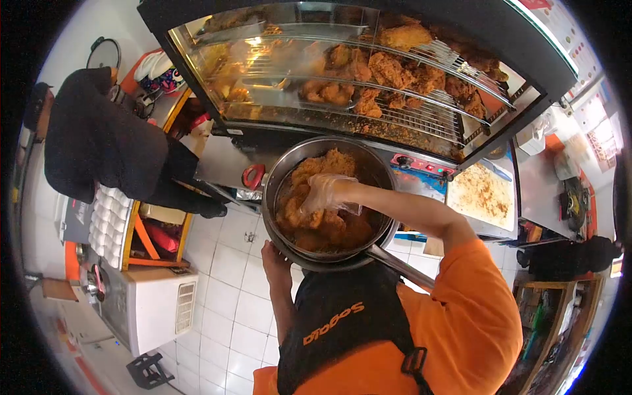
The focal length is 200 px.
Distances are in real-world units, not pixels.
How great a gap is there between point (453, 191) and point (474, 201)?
12.1 centimetres

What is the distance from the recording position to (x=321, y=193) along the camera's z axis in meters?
0.432

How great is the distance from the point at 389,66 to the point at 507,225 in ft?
2.784

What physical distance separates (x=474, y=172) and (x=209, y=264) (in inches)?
75.61

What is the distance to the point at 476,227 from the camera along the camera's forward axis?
65.2cm

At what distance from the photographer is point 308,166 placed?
22.84 inches

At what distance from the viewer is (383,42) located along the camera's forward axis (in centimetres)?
28.8

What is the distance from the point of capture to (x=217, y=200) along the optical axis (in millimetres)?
1453

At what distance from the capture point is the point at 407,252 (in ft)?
4.789

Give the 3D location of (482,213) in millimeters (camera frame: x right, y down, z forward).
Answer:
(679, 64, 617)

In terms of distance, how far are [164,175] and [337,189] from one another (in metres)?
1.203

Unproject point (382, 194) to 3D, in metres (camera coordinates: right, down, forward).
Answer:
(0.135, -0.006, 0.395)

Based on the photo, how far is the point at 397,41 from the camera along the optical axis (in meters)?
0.274

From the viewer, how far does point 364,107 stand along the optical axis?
0.527 metres

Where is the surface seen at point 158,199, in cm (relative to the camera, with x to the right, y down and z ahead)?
(-107.4, 0.9, 107.0)

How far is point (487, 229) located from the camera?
0.627 meters
